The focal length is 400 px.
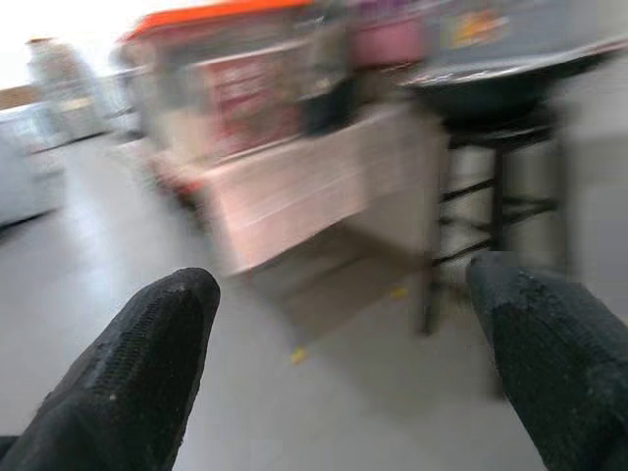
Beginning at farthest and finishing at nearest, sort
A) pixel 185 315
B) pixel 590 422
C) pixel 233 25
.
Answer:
pixel 233 25 > pixel 185 315 > pixel 590 422

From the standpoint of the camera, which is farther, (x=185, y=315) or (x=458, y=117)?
(x=458, y=117)

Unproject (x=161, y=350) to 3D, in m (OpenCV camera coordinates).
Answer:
(-0.028, 0.021, 0.071)

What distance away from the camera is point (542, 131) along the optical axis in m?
0.803

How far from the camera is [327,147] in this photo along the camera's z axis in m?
0.881

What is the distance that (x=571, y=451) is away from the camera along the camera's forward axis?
64 mm

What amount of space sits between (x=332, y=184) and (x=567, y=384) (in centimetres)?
86.5

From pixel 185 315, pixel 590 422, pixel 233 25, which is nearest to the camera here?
pixel 590 422

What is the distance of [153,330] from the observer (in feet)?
0.232

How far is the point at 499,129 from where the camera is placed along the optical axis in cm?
79.5

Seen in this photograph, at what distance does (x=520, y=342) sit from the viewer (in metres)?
0.076

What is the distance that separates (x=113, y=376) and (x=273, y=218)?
0.802m

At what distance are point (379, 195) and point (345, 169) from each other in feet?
0.462

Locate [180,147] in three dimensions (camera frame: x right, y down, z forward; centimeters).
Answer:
(-28.5, -17.9, 83.5)

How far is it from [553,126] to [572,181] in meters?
0.224

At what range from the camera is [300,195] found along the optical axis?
88.0cm

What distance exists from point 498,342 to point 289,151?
2.560 feet

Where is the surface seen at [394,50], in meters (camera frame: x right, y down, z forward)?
(0.178, -0.425, 0.931)

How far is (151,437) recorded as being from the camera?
0.066 m

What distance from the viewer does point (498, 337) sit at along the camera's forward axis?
84mm

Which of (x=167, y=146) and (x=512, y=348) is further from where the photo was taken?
(x=167, y=146)

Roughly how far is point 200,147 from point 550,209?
76.6 centimetres
